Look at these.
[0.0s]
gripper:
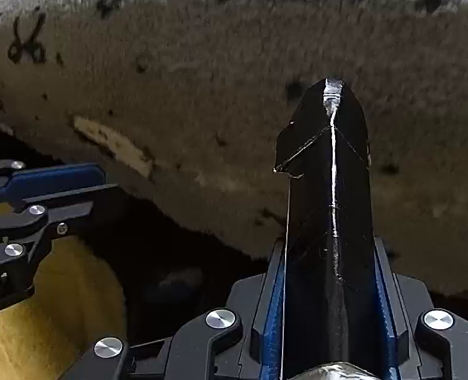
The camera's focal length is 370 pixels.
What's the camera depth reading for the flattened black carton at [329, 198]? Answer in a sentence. From where the picture was taken, the flattened black carton at [329, 198] is about 9.6 cm away.
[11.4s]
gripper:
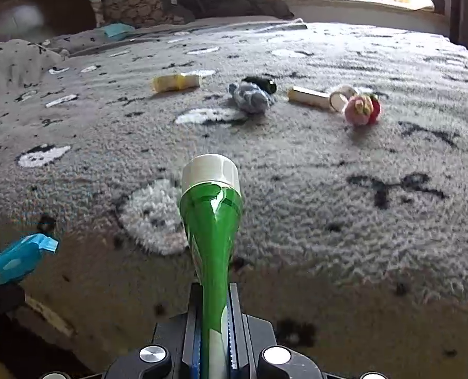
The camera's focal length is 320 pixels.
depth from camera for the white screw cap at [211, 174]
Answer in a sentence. From where the picture was taken, the white screw cap at [211, 174] is about 13.4 cm away.
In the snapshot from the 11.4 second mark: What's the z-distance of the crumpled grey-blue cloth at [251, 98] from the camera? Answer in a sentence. The range from the camera to the crumpled grey-blue cloth at [251, 98] is 37.8 cm.
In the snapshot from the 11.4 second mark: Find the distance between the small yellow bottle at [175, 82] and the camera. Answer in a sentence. The z-distance from the camera to the small yellow bottle at [175, 82] is 52.5 cm.
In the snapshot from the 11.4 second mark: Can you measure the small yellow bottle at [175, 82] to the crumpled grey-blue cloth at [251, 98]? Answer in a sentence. The distance from the small yellow bottle at [175, 82] to the crumpled grey-blue cloth at [251, 98] is 20.4 cm.
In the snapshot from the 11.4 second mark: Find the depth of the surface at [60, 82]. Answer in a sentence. The surface at [60, 82] lies at roughly 82.3 cm from the camera.
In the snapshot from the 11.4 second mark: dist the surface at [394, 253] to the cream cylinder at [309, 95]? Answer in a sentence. The straight-line distance between the surface at [394, 253] and the cream cylinder at [309, 95] is 28.0 cm.
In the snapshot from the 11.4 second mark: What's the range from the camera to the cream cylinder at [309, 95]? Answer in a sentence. The cream cylinder at [309, 95] is at a depth of 40.9 cm.
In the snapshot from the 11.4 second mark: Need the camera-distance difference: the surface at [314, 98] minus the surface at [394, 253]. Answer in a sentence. Depth-wise, the surface at [314, 98] exceeds the surface at [394, 253] by 22.0 cm.
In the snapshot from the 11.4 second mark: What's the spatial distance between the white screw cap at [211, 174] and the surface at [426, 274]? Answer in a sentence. A straight line from the white screw cap at [211, 174] to the surface at [426, 274] would be 14.9 cm long.
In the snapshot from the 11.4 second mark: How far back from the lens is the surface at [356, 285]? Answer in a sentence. Relative to the camera, the surface at [356, 285] sits at a depth of 18.0 cm.
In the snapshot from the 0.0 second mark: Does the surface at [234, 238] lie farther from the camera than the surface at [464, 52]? yes
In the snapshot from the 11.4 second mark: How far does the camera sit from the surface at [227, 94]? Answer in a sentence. Along the camera's viewing axis, the surface at [227, 94] is 47.1 cm out.
